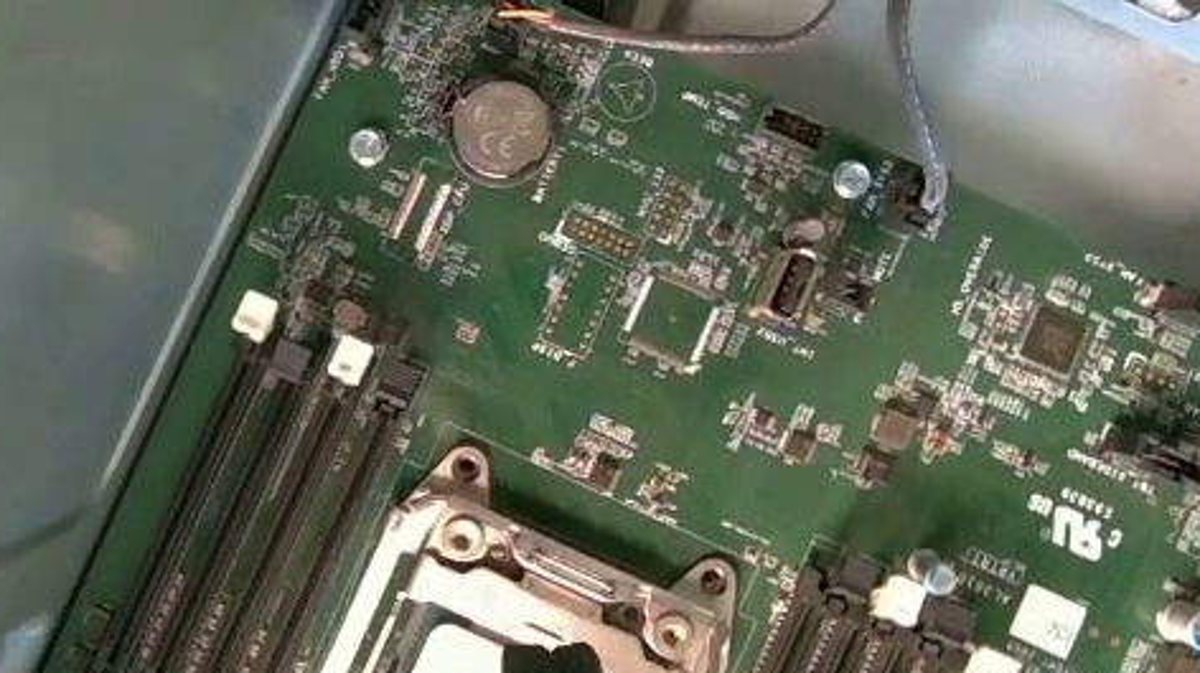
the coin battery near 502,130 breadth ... 22 mm
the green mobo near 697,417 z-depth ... 208 mm
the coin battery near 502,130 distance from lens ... 204 mm
